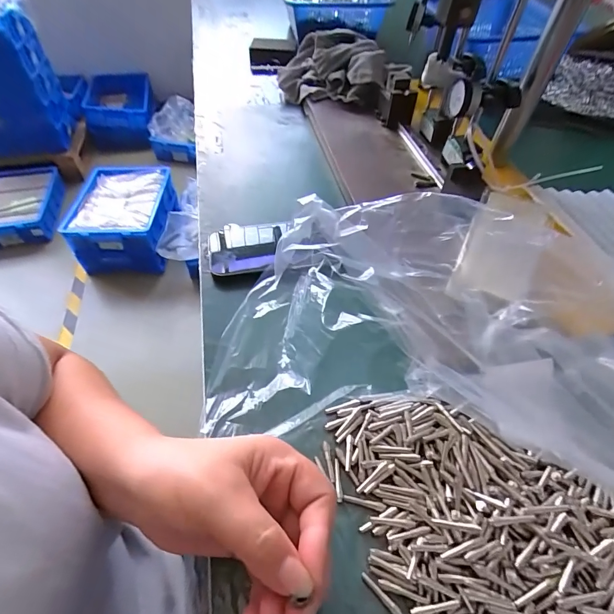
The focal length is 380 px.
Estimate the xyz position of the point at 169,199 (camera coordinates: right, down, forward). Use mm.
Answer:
(-572, -450, 1575)

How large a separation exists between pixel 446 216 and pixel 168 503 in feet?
0.860

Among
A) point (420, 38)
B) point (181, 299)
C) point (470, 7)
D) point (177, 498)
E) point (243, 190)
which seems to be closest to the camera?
point (177, 498)

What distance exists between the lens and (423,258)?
0.987 feet

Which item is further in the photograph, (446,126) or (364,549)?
(446,126)

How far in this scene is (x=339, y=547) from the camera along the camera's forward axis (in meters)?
0.249

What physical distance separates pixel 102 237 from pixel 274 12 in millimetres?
888

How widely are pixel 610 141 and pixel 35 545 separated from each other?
2.800 ft

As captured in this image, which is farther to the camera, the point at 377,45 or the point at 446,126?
the point at 377,45

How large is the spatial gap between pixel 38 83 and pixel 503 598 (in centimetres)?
234.3

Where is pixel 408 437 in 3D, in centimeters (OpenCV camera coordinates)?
(7.6, 9.8, 28.4)

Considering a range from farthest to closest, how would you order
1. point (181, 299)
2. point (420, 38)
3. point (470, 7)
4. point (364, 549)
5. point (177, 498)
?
point (181, 299), point (420, 38), point (470, 7), point (364, 549), point (177, 498)

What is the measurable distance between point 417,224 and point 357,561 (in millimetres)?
242

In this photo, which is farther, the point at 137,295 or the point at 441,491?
the point at 137,295

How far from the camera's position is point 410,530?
250mm

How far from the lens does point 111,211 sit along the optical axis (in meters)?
1.414

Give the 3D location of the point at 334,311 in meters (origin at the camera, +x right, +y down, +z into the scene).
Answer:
(0.021, 0.003, 0.291)

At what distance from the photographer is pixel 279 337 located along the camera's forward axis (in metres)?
0.332

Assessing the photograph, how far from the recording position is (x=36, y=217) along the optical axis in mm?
1563

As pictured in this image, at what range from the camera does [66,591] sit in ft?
0.668

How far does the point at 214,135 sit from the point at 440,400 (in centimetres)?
53.3

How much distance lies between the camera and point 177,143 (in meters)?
1.942

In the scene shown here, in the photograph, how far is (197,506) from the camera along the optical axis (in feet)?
0.634
